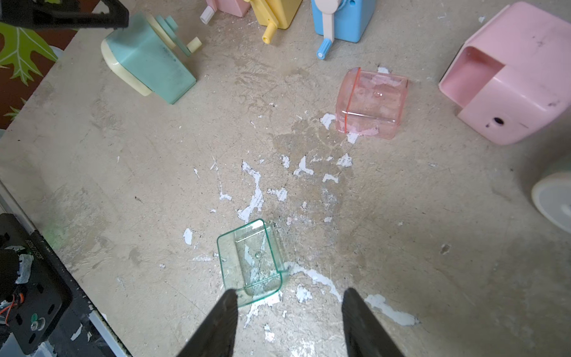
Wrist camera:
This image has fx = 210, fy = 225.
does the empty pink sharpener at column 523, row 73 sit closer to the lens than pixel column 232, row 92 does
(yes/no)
yes
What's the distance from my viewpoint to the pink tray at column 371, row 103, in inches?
7.8
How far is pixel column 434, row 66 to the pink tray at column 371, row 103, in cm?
9.0
